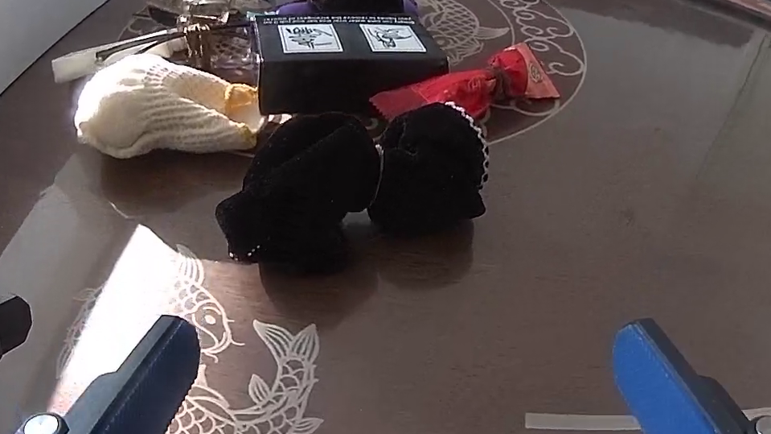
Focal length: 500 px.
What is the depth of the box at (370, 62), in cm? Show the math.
Actual size ~ 10.1 cm
Opposite edges: (260, 64), (447, 61)
Size in the image = sqrt((447 - 260)**2 + (64 - 61)**2) = 187 px
Depth = focal length * actual size / size in the image = 500 * 10.1 / 187 = 27.0 cm
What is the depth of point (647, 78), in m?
0.332
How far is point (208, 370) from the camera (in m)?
0.165
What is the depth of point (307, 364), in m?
0.171
